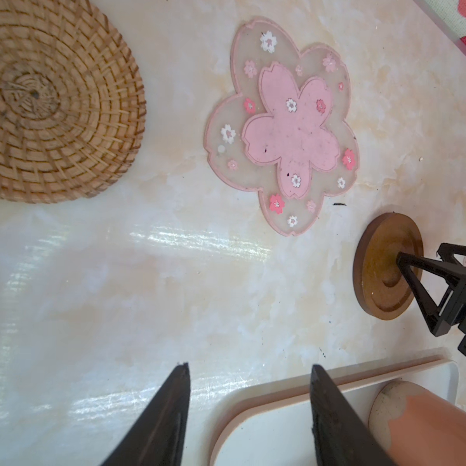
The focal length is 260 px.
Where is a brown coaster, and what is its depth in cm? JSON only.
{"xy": [393, 233], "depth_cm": 27.9}
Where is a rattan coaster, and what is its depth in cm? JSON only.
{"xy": [12, 86], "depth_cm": 13.1}
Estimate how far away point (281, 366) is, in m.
0.233
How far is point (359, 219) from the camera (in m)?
0.264
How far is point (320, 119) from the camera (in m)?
0.230
